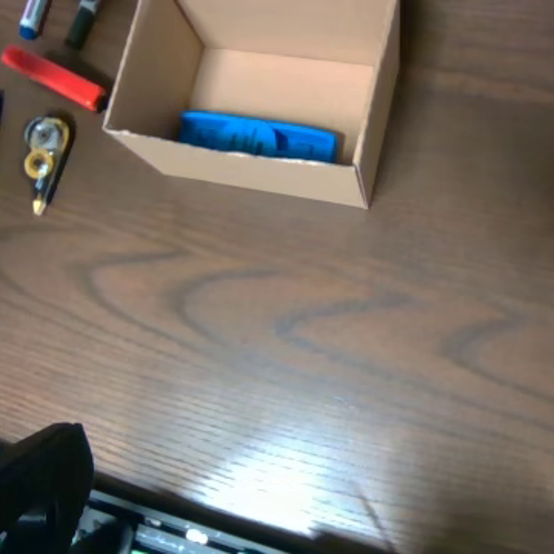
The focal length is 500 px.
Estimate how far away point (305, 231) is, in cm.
42.6
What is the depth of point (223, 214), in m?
0.440
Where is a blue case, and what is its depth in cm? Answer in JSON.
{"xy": [220, 131], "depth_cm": 42.3}
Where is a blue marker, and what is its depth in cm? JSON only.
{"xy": [33, 30], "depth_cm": 49.2}
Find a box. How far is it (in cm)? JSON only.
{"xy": [282, 60], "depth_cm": 45.5}
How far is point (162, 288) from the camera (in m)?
0.438
